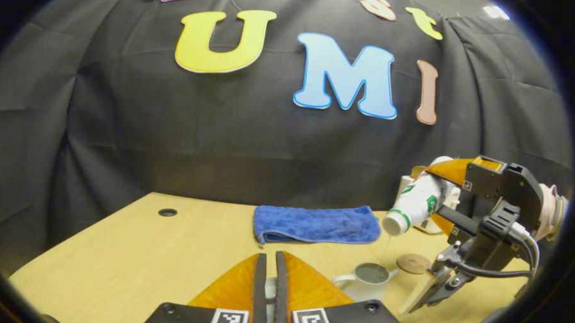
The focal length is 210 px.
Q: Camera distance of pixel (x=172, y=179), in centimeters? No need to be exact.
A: about 66 centimeters
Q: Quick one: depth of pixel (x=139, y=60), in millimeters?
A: about 499 millimeters
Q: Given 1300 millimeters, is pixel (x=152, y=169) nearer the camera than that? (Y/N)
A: Y
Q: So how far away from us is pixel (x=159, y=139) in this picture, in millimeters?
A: about 601 millimeters
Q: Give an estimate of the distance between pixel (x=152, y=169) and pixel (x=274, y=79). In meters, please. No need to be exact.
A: about 0.57 meters
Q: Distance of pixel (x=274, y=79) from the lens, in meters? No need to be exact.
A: about 0.63 meters
